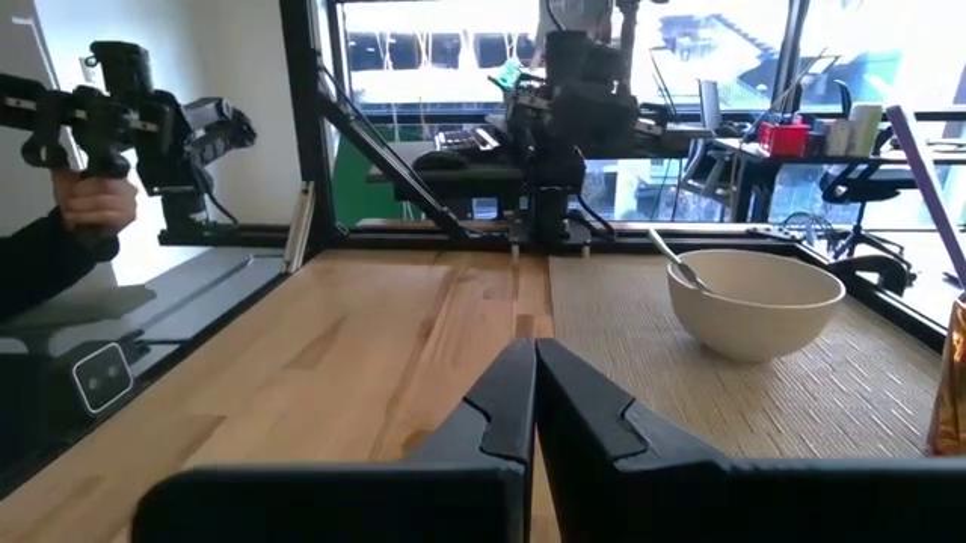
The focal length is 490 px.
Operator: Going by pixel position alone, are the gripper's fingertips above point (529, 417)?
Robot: Yes.
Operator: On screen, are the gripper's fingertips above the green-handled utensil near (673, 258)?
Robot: No.
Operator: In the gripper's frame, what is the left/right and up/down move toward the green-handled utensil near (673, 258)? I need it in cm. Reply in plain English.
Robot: The sideways and vertical offset from the gripper's axis to the green-handled utensil near (673, 258) is 18.0 cm to the right and 10.9 cm down.
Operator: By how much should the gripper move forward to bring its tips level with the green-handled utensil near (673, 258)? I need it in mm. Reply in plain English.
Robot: Along where the gripper points, the separation between its tips and the green-handled utensil near (673, 258) is 390 mm.
